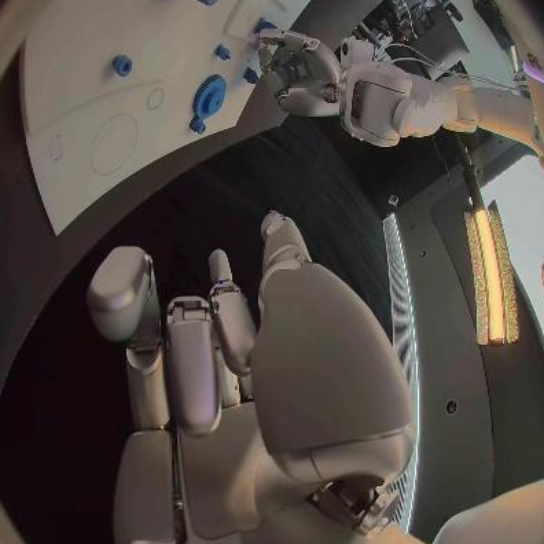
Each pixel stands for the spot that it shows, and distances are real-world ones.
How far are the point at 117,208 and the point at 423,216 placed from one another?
285.5 centimetres

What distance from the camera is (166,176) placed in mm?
307

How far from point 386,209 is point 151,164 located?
2.947 m

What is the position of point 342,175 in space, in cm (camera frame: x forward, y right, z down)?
(220.7, 91.3, -102.2)

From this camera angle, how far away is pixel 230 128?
397mm

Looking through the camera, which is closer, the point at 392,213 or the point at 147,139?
the point at 147,139

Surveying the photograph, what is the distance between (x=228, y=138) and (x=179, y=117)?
0.241 m

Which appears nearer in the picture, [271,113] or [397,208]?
[271,113]

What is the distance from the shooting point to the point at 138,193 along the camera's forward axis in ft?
0.829

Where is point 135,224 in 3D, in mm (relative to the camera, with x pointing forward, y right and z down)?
(273, -241, -72)

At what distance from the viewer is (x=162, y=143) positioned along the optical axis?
0.734 ft

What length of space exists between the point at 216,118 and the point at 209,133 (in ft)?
0.101

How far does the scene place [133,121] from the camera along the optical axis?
0.149m

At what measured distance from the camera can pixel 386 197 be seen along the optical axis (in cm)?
236.8

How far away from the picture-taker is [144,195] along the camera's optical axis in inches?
10.85

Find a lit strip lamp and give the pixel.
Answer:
[489,276]

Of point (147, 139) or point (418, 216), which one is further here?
point (418, 216)

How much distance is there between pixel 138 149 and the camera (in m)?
0.184
